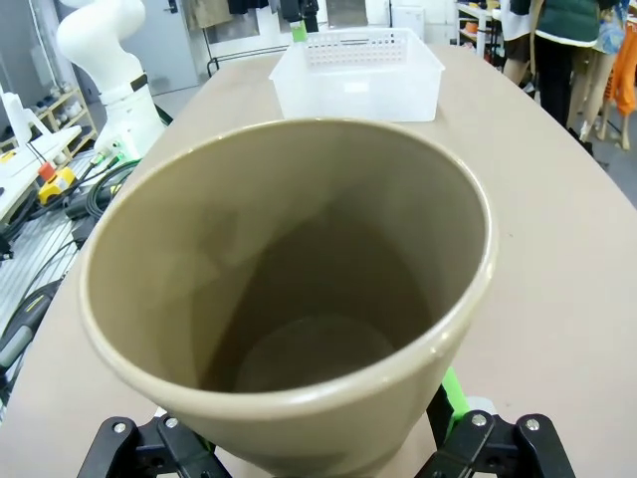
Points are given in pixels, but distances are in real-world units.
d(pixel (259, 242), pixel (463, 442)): 9.2 cm.
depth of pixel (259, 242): 12.7 cm.
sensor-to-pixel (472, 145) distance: 37.6 cm.
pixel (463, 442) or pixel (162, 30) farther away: Pixel (162, 30).
